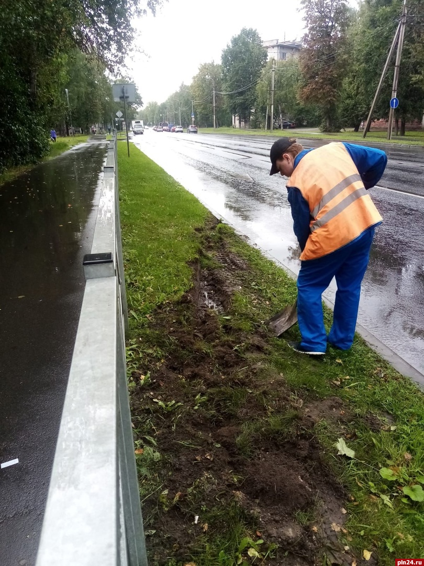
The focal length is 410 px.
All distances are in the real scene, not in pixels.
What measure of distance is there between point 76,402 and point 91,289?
2.11 feet

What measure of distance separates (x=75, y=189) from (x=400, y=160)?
13061 millimetres

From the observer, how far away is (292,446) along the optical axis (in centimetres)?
249

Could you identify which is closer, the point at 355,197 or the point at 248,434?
the point at 248,434

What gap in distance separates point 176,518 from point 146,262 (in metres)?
3.81

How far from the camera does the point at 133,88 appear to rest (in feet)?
56.2

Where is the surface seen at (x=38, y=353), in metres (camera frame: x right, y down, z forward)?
(-1.47, 0.60, 3.53)

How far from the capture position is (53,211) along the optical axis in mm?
8930

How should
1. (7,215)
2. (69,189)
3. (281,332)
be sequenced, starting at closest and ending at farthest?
(281,332)
(7,215)
(69,189)

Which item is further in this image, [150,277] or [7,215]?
[7,215]

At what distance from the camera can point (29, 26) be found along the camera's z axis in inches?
385

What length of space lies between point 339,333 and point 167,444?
181 cm

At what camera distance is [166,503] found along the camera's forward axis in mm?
2129

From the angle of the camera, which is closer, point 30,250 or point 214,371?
point 214,371

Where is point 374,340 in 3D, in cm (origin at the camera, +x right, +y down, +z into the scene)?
(151, 53, 386)

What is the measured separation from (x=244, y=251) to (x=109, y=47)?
14.7m

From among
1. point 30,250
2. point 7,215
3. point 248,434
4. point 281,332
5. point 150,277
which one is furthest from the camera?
point 7,215

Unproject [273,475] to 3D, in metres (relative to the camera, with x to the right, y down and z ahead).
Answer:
(0.34, 1.05, 2.26)

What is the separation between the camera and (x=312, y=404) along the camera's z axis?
9.52ft

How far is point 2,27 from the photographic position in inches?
341

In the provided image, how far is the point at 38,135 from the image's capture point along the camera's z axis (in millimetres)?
16938

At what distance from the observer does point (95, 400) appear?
85 centimetres

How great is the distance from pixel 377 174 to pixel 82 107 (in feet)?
173
